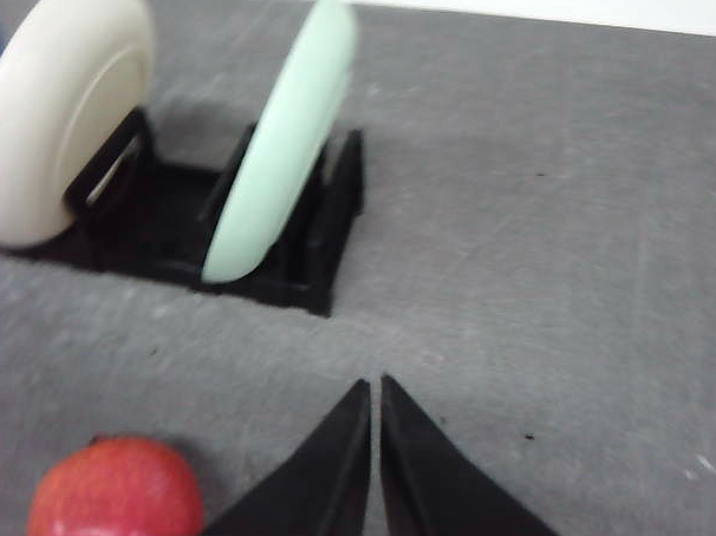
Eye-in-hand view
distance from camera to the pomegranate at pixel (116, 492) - 238 millimetres.
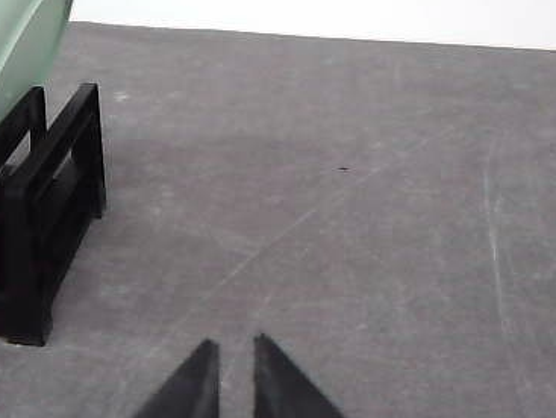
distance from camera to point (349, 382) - 297 millimetres.
